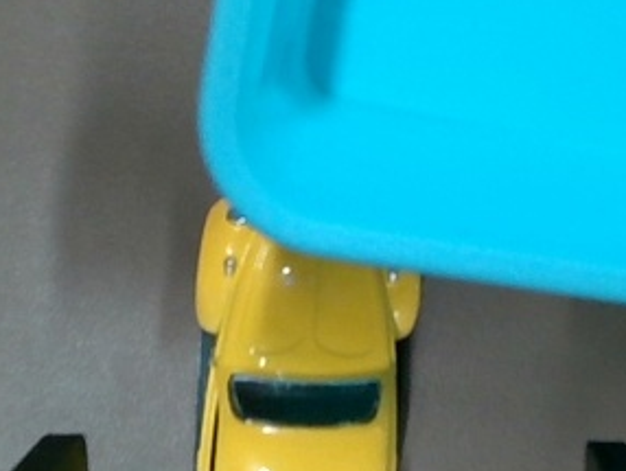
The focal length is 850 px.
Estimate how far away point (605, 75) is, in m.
0.20
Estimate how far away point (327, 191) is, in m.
0.13
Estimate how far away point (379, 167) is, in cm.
15.8
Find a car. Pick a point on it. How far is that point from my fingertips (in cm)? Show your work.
Where the fingertips would meet: at (343, 458), depth ≈ 16.4 cm
Car: at (300, 469), depth ≈ 17.2 cm
Forward = object depth - fingertip depth = 17.2 - 16.4 = 0.8 cm
Right of the fingertips ≈ -0.9 cm
Down from the fingertips ≈ 0.5 cm
Straight-line distance = √(forward² + right² + down²) = √(0.8² + (-0.9)² + 0.5²) = 1.3 cm
